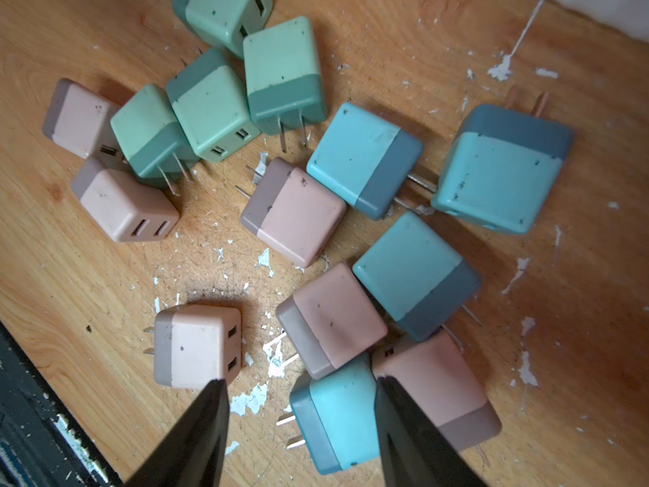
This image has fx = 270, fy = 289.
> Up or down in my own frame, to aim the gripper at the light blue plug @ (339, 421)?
Shift down.
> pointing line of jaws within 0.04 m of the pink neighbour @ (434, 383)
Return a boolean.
False
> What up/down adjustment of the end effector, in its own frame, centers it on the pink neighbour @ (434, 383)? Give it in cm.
It's 2.4 cm down.
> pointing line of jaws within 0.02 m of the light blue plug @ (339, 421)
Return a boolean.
False
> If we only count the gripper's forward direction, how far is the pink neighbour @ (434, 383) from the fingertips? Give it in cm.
Around 2.2 cm to go.
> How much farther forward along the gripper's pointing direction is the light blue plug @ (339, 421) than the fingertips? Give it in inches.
0.8 in.
